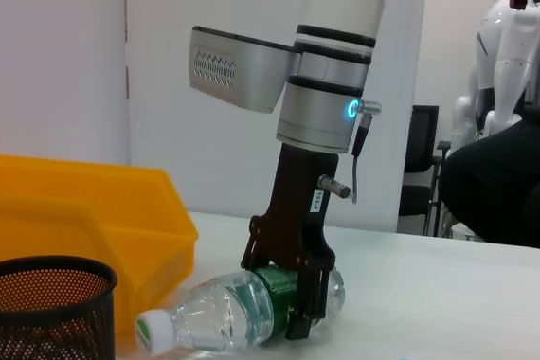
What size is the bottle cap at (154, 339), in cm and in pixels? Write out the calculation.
True size ≈ 3.2 cm
Edges: (153, 311), (156, 355)
Size in pixels = sqrt((156 - 153)^2 + (355 - 311)^2) = 44 px
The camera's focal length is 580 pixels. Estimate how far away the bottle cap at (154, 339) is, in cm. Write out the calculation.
Depth = focal length * true size / size in pixels = 580 * 3.2 / 44 = 42.2 cm
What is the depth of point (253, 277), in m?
0.46
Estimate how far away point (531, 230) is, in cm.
107.2
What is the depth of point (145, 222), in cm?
54.6
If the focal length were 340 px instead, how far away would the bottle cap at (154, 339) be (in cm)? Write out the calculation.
Depth = focal length * true size / size in pixels = 340 * 3.2 / 44 = 24.7 cm
